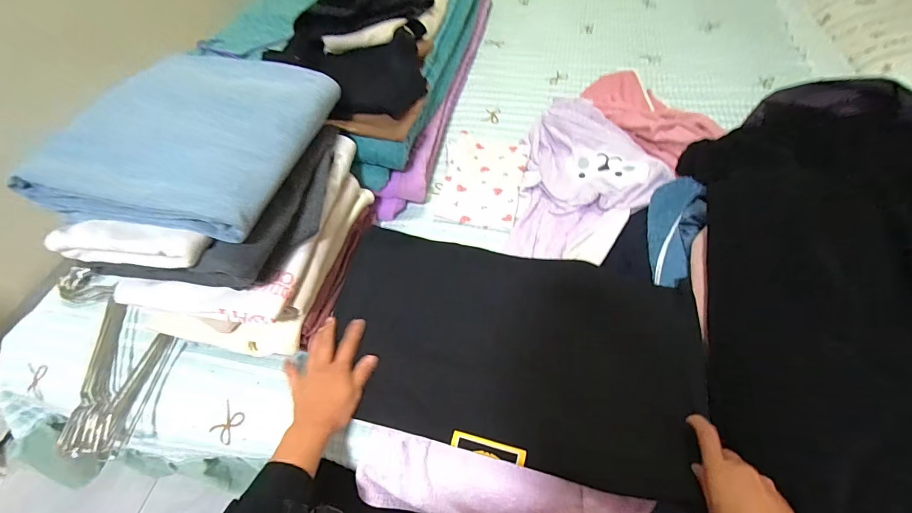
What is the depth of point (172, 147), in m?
0.46
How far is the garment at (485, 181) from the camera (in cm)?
77.9
